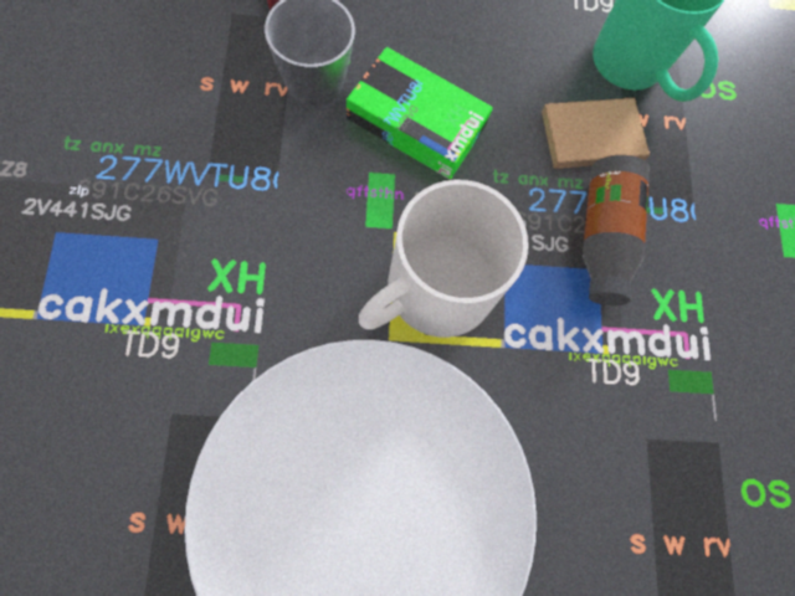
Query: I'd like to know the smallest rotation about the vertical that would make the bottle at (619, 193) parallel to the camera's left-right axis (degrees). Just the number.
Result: 80
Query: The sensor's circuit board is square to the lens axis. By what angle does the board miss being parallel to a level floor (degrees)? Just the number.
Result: 17
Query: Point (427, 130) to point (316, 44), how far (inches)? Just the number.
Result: 5
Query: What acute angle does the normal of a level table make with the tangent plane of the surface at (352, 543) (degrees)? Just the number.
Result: 90
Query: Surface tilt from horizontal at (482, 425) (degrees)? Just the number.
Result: 31
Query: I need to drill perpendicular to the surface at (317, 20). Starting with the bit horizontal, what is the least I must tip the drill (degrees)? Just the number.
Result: 8
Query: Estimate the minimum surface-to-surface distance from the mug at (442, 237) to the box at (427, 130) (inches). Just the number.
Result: 2
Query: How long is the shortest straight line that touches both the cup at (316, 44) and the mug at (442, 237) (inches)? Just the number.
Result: 5
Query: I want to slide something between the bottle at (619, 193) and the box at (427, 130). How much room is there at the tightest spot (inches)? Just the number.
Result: 4
